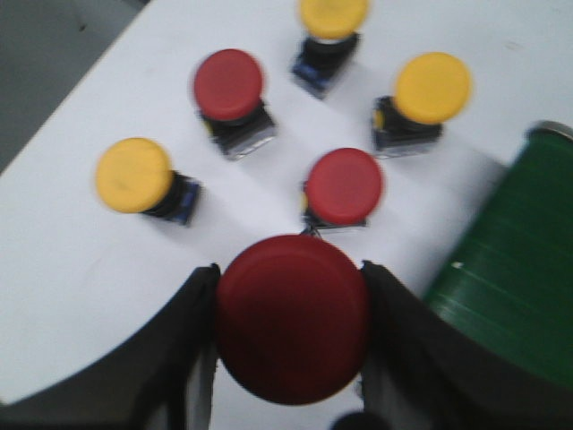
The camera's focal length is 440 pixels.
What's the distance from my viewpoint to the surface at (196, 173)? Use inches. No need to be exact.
About 12 inches.
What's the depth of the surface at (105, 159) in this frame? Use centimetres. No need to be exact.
22 centimetres or so.
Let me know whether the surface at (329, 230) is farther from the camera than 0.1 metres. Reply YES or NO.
YES
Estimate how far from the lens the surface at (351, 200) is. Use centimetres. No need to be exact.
It's about 21 centimetres away.
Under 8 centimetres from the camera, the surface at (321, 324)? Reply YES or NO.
NO
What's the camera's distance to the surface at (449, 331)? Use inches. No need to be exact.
Depth: 3 inches.
